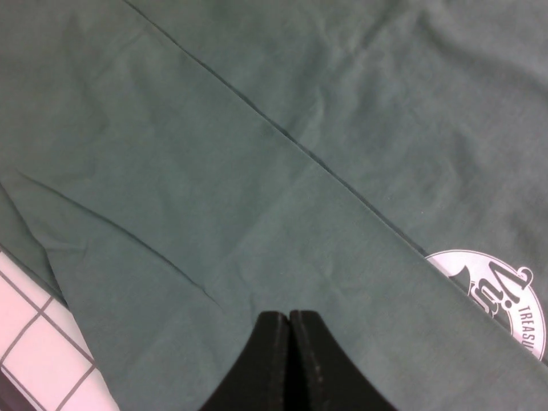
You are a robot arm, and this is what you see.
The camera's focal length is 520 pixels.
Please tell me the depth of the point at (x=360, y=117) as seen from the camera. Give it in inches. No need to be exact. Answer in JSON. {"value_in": 13}
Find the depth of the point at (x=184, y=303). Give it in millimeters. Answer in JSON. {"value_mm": 312}
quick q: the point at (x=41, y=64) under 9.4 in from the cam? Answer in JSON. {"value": false}
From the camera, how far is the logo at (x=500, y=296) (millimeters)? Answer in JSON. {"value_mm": 285}
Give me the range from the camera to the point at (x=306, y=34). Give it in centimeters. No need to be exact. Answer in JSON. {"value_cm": 34}
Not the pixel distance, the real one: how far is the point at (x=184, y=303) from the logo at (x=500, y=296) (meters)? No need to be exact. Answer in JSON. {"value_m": 0.18}
